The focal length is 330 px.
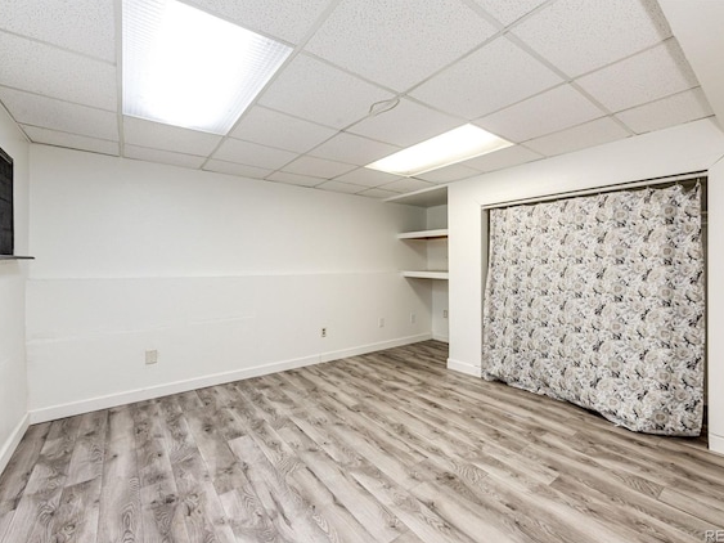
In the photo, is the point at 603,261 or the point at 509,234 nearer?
the point at 603,261

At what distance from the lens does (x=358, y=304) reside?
15.7ft

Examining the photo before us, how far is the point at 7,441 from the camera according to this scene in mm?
2297

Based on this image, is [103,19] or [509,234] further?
[509,234]

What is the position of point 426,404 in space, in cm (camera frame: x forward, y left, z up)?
(305, -60, -124)

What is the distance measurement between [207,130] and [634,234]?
347 centimetres

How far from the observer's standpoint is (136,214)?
3.34 m

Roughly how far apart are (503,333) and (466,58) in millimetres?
2768

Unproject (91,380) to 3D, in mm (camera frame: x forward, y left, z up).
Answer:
(3043, 2377, -963)

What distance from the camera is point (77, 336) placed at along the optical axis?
117 inches

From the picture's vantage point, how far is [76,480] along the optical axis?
2.07 m

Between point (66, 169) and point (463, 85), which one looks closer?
point (463, 85)

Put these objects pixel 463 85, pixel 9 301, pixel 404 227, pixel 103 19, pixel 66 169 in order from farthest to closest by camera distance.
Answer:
pixel 404 227, pixel 66 169, pixel 9 301, pixel 463 85, pixel 103 19

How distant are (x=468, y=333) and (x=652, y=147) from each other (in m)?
2.41

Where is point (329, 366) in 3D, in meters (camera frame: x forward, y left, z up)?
(4.28, 0.40, -1.22)

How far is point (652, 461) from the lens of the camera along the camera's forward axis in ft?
6.86

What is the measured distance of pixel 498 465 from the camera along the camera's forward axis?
2101 millimetres

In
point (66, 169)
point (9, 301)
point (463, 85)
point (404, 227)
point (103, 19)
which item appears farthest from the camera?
point (404, 227)

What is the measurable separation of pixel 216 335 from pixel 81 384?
1134 mm

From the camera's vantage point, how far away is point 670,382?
2.37 metres

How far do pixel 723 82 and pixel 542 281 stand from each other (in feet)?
6.35

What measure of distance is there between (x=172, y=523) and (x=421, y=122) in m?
2.78

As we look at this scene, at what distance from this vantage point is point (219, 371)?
3693 millimetres
